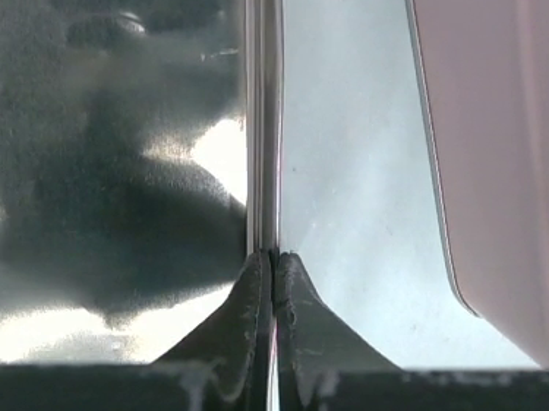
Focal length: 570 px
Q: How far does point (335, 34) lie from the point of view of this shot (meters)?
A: It's 0.140 m away.
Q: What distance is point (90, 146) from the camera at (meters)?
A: 0.134 m from the camera.
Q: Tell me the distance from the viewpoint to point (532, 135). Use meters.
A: 0.112 m, roughly.
